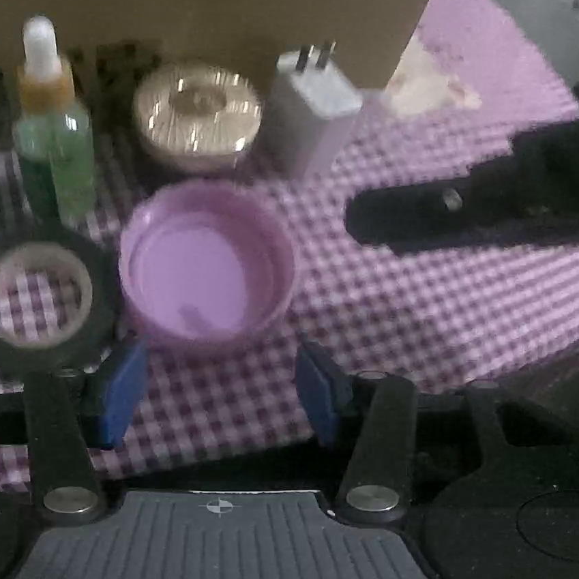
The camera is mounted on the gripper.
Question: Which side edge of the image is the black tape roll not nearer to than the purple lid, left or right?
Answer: Right.

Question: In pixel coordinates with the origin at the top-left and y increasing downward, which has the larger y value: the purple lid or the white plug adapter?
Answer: The purple lid.

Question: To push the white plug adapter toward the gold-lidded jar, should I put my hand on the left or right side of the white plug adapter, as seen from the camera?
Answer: Right.

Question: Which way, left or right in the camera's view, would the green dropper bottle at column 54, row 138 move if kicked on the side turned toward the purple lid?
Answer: Left.

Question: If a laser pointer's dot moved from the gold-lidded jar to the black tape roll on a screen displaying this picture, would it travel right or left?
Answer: Left.

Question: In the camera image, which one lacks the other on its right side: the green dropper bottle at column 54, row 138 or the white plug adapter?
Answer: The white plug adapter.

